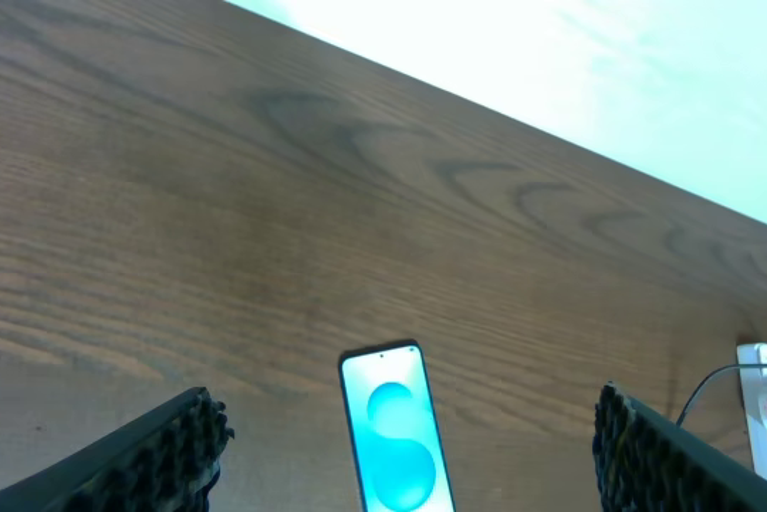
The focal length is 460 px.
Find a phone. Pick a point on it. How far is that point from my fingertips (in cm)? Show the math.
Where the fingertips would meet: pixel (409, 420), depth ≈ 9.5 cm
Phone: pixel (402, 471), depth ≈ 37.4 cm
Forward = object depth - fingertip depth = 37.4 - 9.5 = 27.9 cm
Right of the fingertips ≈ -0.8 cm
Down from the fingertips ≈ 14.1 cm
Total distance = √(forward² + right² + down²) = √(27.9² + (-0.8)² + 14.1²) = 31.3 cm
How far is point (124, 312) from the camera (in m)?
0.34
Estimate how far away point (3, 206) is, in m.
0.33
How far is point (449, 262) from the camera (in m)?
0.46
